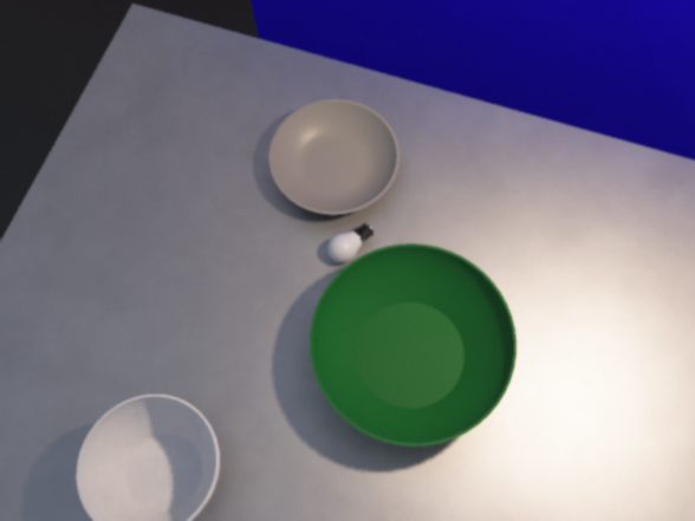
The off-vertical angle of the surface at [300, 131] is 50 deg.
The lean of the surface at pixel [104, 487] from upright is 26 deg.
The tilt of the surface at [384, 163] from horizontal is 42 deg.
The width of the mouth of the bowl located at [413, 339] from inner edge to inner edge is 0.19 meters.
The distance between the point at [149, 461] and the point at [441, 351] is 0.30 meters.
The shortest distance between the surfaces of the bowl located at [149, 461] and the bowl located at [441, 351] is 0.10 meters.
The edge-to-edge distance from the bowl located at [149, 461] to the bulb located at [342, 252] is 0.20 meters.
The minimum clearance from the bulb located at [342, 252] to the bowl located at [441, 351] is 0.03 meters.
